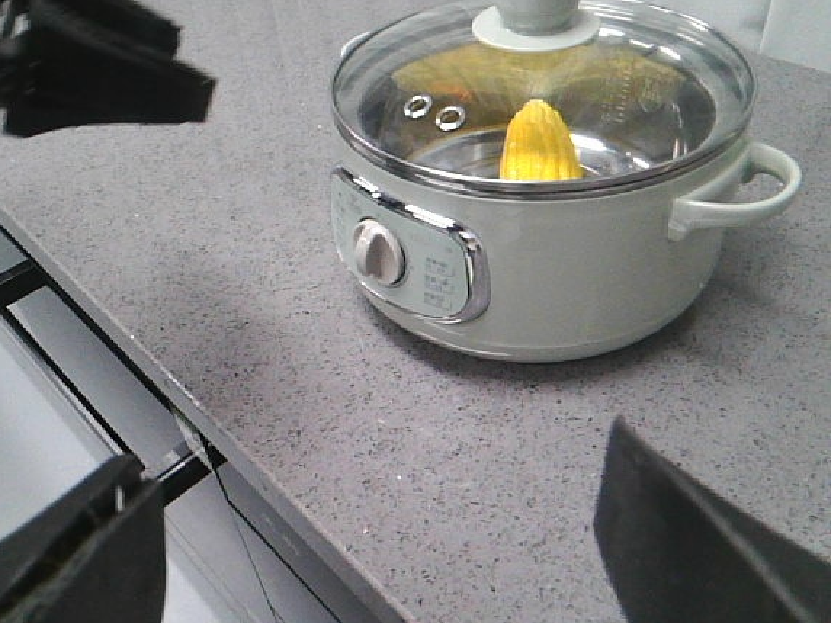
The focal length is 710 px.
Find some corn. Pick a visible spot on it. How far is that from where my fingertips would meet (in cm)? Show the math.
Where the fingertips would meet: pixel (379, 501), depth ≈ 11.7 cm
Corn: pixel (538, 151), depth ≈ 44.1 cm
Ahead = object depth − fingertip depth = 44.1 − 11.7 = 32.4 cm
Right of the fingertips ≈ 10.6 cm
Down from the fingertips ≈ -12.6 cm
Distance = √(ahead² + right² + down²) = √(32.4² + 10.6² + (-12.6)²) = 36.3 cm
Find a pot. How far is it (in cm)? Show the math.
Location: (497, 267)
Opposite edges: (340, 258), (753, 77)
Apparent size = √((753 − 340)² + (258 − 77)²) = 451 px
True size ≈ 24.7 cm
Distance from the camera = focal length × true size ÷ apparent size = 710 × 24.7 ÷ 451 = 38.9 cm
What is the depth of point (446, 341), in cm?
42.0
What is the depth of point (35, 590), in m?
0.078
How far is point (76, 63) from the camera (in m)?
0.298
